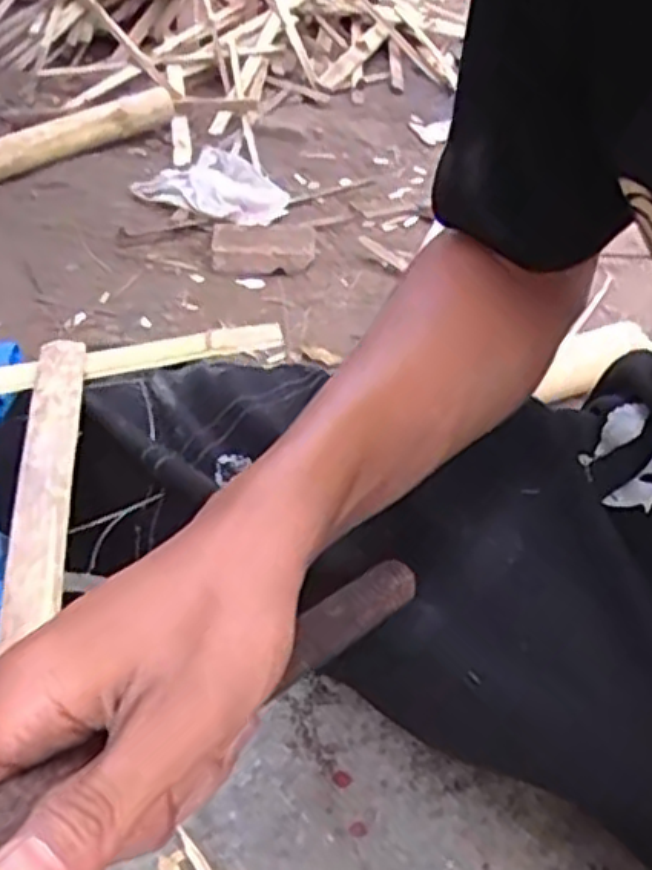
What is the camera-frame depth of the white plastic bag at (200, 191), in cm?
158.5
